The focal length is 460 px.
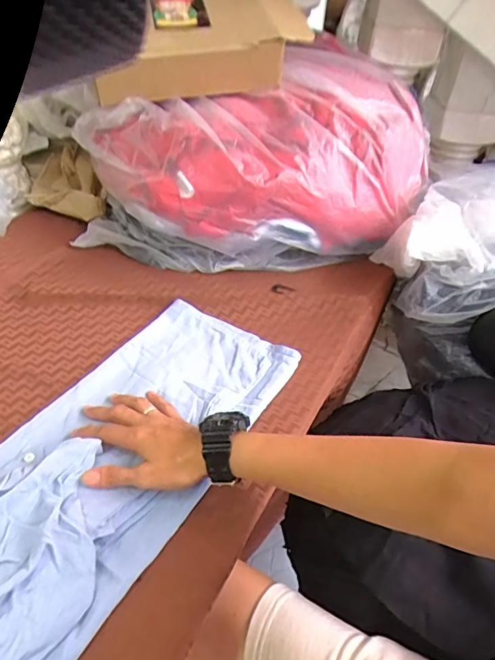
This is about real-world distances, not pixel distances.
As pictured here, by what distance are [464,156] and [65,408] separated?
95.0 centimetres

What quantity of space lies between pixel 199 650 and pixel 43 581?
0.727ft

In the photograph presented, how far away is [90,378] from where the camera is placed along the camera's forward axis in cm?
57.9

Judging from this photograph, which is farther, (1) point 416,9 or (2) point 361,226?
(1) point 416,9

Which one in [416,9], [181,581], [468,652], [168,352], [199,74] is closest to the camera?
[181,581]

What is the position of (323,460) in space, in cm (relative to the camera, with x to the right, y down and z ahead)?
(6.7, 11.4, 40.7)

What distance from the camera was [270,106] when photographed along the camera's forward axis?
70.3 cm

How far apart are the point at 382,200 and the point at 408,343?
0.23 meters

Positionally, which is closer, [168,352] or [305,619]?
[305,619]

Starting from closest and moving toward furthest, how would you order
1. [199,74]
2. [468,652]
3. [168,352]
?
[468,652]
[168,352]
[199,74]

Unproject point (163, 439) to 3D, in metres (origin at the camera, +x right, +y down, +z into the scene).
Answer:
(-0.084, 0.109, 0.466)

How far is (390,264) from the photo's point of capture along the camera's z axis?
2.519 ft

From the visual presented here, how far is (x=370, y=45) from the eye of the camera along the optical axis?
87.3 cm

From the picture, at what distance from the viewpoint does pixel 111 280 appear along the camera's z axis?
713mm

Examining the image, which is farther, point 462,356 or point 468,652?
point 462,356

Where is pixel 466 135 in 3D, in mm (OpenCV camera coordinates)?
(493, -437, 1045)

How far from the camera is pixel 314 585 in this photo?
1.803 feet

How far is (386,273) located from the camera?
0.79 metres

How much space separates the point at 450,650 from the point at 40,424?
493 millimetres

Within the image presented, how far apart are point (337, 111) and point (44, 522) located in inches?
25.21

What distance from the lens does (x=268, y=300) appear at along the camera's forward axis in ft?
2.34

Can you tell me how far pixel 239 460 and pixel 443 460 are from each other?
175mm

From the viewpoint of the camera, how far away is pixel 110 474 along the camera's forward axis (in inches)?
18.02
